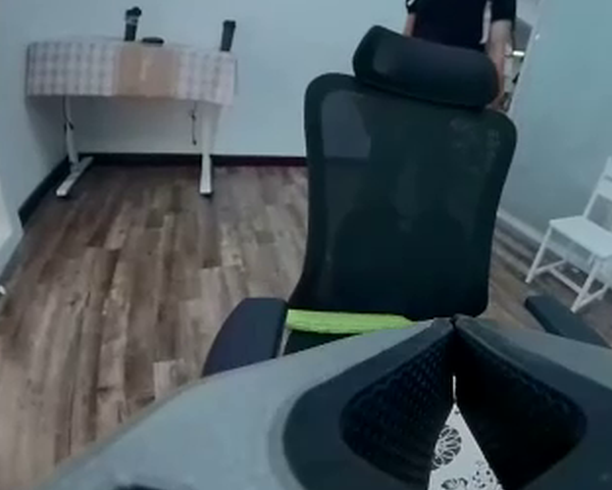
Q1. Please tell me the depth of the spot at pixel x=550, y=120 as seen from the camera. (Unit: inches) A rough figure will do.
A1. 59 inches

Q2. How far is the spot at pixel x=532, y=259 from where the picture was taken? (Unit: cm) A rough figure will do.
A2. 160 centimeters

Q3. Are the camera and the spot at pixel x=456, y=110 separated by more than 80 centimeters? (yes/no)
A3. no

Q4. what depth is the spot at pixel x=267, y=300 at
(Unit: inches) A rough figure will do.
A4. 20 inches

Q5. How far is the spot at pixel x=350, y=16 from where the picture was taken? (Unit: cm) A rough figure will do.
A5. 190 centimeters

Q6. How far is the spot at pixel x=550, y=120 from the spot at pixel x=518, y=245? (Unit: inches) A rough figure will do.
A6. 39 inches

